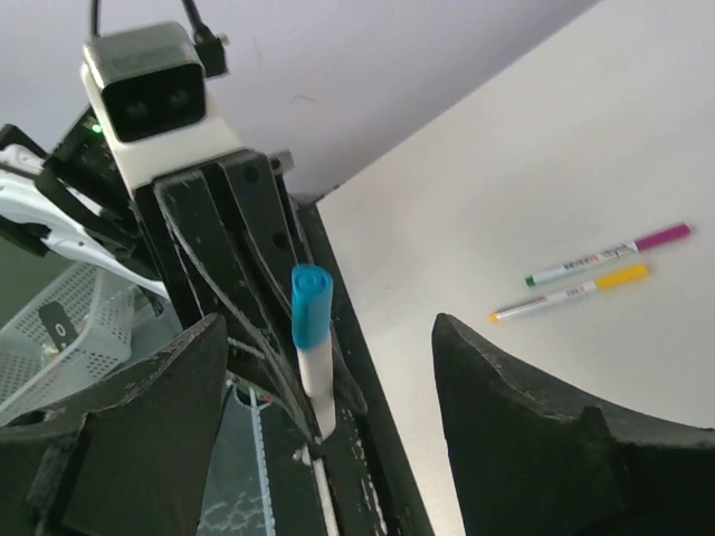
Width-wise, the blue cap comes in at 1.2 centimetres.
